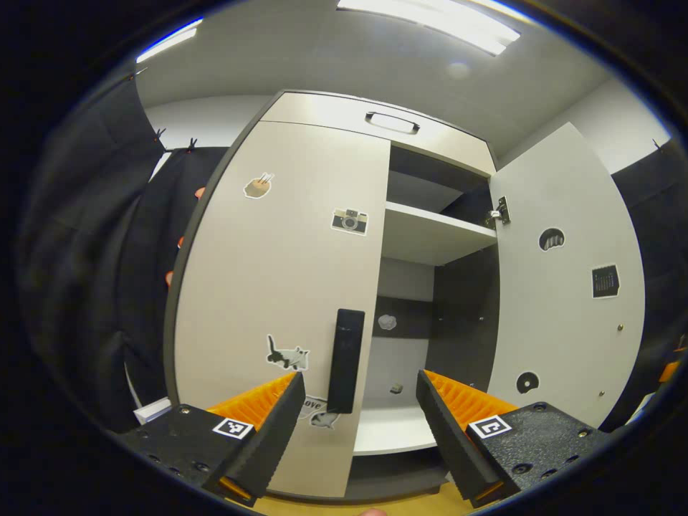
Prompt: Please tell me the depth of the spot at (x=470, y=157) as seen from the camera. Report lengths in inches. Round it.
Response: That's 16 in.

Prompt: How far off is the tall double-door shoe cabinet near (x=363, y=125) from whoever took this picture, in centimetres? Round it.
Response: About 39 cm from the camera.

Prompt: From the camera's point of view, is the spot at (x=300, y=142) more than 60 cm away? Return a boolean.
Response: False

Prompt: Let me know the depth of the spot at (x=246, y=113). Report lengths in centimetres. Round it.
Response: Close to 158 cm.

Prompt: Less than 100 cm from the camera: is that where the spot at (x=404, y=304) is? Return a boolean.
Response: True

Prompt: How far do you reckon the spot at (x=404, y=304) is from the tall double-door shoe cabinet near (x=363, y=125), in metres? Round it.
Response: Somewhere around 0.52 m.

